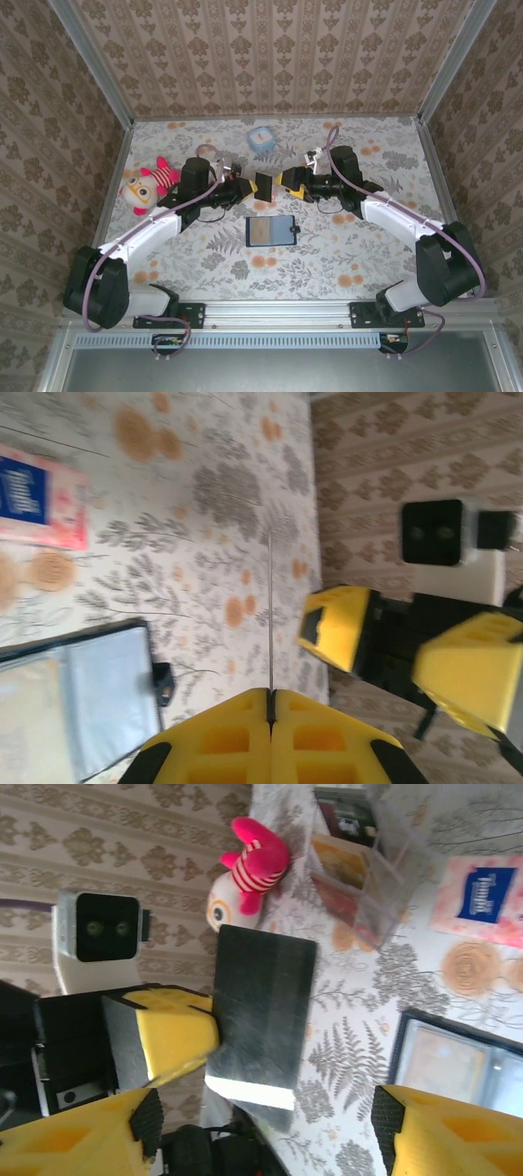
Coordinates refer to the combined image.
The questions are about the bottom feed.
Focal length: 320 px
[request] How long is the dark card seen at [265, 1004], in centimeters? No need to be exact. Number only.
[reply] 8
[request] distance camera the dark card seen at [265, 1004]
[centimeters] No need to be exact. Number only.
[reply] 14
